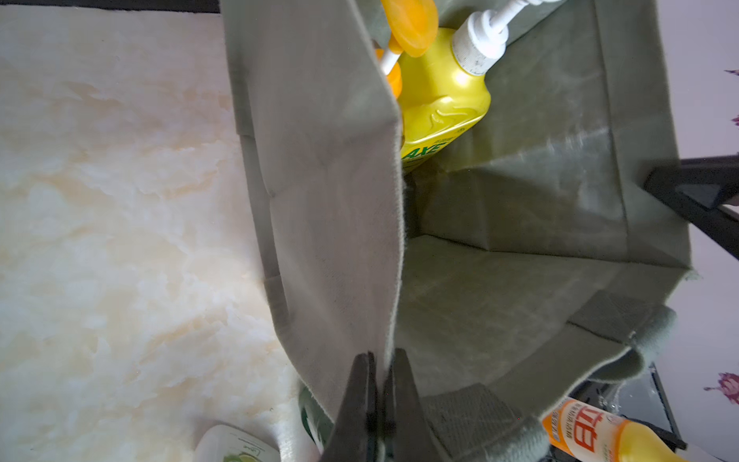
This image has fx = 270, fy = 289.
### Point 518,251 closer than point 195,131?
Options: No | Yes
Yes

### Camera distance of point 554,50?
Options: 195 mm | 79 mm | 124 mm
195 mm

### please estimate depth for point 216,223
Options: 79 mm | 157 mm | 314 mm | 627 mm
314 mm

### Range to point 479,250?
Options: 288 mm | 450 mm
288 mm

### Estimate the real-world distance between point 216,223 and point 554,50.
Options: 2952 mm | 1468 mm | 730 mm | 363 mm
363 mm

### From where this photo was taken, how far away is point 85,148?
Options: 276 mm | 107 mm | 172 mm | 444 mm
276 mm

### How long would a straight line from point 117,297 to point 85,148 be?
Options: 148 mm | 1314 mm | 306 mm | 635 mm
148 mm

